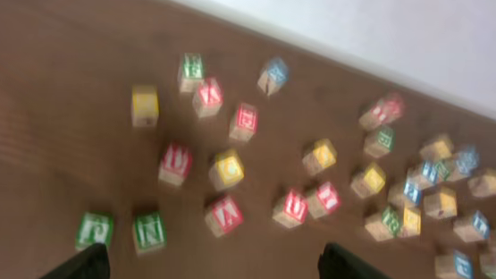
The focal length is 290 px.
If the gripper slid straight sideways into the yellow-topped cube at (145, 98), which side of the yellow-topped cube at (145, 98), as the camera sees it, would take the hit, right or left?
=> right
Which way should the yellow-topped cube at (145, 98) be pushed to move it toward the middle of the photo, right or left?
=> right
Which way, right or left, would the green block at (193, 68) travel in the picture if someone kicked it straight at the green-faced cube at (96, 228)?
=> left
If the green-faced cube at (96, 228) were pushed directly away from the centre of the photo, which way would it move in the image, right or left?
=> left
If a waterline drawn on the image rose steadily from its bottom edge, which of the green block at (193, 68) or the green-faced cube at (96, 228) would it reach last?
=> the green block
